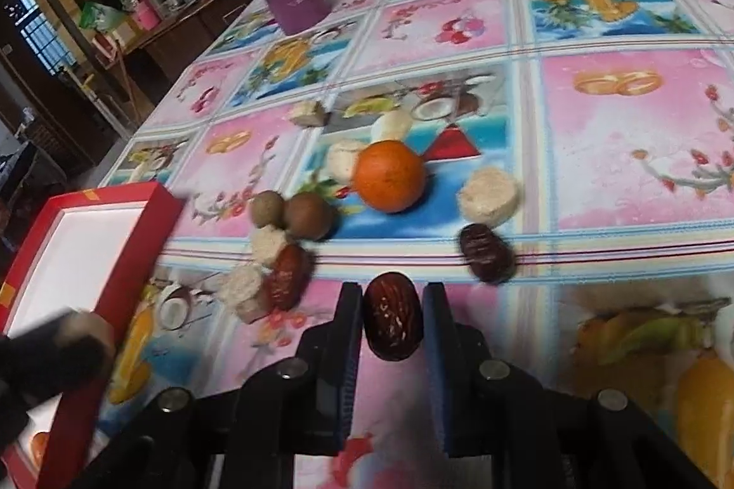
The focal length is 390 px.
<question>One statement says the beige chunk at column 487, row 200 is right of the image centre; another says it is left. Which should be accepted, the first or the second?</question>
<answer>the first</answer>
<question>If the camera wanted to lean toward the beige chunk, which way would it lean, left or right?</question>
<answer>right</answer>
